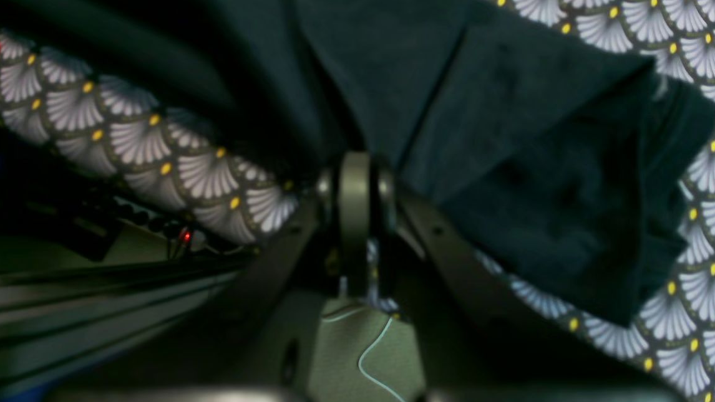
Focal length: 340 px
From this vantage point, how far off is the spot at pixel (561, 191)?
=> 153 millimeters.
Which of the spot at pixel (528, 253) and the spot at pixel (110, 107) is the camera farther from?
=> The spot at pixel (110, 107).
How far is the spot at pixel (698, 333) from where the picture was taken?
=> 160 millimeters.
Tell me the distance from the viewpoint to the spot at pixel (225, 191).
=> 170 millimeters.
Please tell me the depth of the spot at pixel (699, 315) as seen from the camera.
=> 161 millimeters.
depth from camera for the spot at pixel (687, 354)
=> 158 millimeters.
